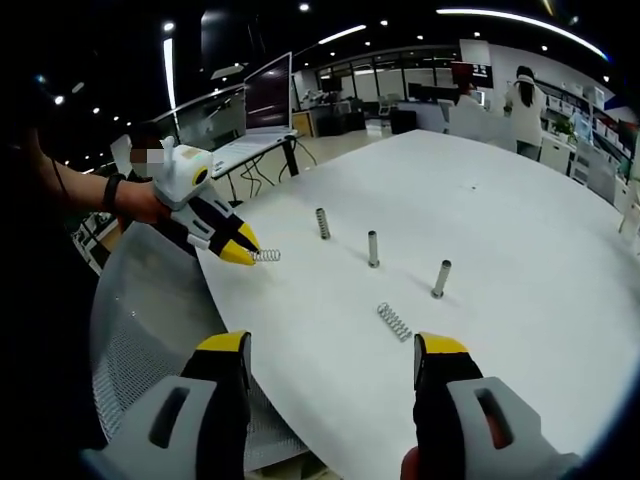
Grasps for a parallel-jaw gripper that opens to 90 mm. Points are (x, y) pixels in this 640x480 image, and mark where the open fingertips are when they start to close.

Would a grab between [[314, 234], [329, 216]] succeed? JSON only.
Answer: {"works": true}

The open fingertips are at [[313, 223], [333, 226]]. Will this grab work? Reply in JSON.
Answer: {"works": true}

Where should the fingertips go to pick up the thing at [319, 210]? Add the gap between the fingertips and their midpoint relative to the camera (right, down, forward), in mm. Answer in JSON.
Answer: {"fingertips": [[309, 227], [338, 222]], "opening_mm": 50, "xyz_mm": [-7, -33, 361]}

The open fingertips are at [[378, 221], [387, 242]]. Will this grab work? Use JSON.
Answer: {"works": false, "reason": "misses"}

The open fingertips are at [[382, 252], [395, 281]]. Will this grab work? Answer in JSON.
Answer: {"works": false, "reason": "finger_hits_object"}

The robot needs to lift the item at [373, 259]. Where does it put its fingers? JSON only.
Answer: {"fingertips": [[364, 256], [381, 245]]}

